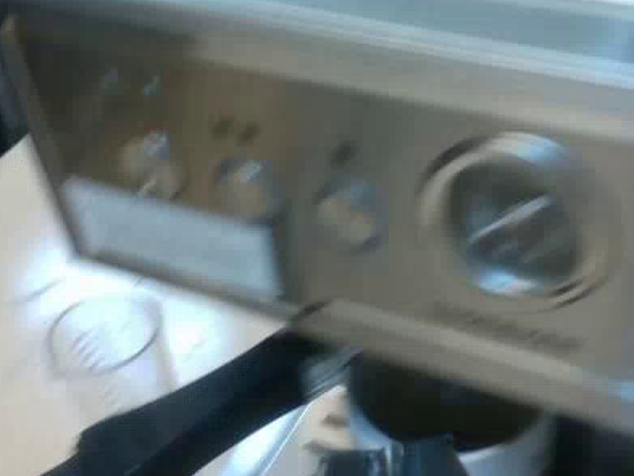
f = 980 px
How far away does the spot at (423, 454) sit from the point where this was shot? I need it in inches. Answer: Maybe 4.3 in.
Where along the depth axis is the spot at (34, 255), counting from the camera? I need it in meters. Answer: Looks like 0.698 m.
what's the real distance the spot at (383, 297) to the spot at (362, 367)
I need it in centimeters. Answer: About 11.5 cm apart.
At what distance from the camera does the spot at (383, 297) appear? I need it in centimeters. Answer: 26.3 cm or so.
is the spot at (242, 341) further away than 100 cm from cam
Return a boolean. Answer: False
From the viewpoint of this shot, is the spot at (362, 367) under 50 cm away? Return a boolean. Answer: True
